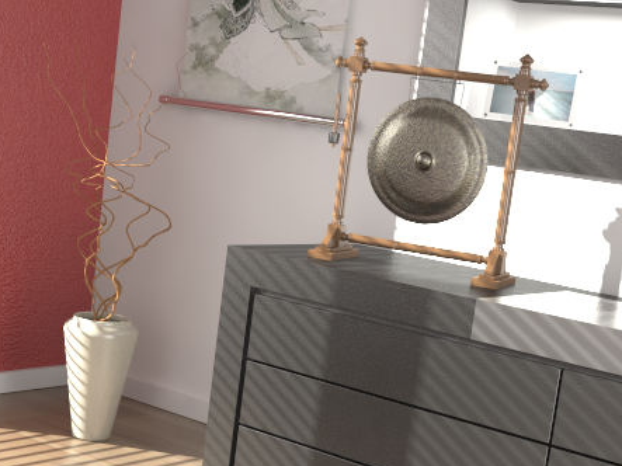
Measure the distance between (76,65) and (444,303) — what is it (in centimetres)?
168

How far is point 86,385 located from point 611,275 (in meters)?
1.35

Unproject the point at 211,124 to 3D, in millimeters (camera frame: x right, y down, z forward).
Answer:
(-284, -309, 3587)

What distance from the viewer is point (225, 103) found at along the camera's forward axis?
3522 mm

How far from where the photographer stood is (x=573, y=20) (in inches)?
125

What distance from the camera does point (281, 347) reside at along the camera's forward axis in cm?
272

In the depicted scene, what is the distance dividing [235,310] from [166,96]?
1.06m

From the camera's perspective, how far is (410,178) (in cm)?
276

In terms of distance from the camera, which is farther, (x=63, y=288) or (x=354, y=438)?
(x=63, y=288)

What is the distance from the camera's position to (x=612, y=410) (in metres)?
2.25

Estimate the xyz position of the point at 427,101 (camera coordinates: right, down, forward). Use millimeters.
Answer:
(255, -286, 2748)

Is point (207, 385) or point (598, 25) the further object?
point (207, 385)

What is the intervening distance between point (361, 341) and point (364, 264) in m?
0.24

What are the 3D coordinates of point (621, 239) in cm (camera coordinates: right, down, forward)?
(71, 2, 284)

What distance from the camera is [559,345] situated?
2.31 m

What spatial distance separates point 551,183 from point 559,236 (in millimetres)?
128

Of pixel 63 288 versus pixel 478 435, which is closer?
pixel 478 435

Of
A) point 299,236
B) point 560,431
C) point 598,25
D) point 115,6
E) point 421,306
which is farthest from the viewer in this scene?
point 115,6

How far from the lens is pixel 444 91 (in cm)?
310

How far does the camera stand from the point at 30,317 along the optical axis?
370 centimetres

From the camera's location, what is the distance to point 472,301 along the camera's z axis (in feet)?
7.97

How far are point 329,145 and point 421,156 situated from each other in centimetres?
64

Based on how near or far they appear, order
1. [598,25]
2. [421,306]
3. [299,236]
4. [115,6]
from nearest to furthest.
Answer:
[421,306] < [598,25] < [299,236] < [115,6]
